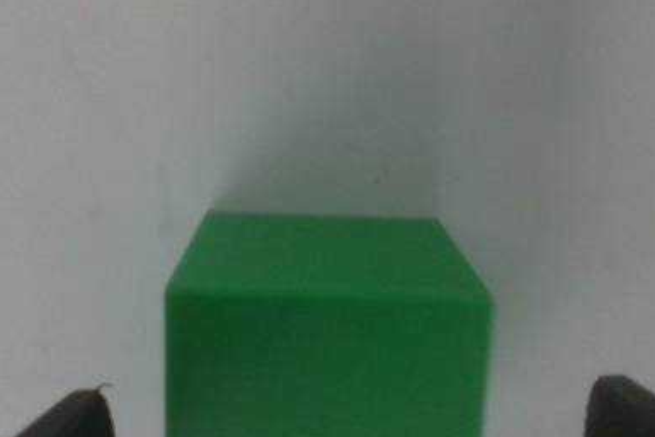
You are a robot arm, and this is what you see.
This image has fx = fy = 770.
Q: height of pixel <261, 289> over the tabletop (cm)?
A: 4.9cm.
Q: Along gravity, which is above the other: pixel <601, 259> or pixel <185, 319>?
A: Pixel <185, 319>.
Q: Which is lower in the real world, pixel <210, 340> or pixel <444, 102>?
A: Pixel <444, 102>.
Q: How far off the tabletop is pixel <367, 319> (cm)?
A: 4.9cm.
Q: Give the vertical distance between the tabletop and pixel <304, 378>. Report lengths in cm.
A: 5.0cm.
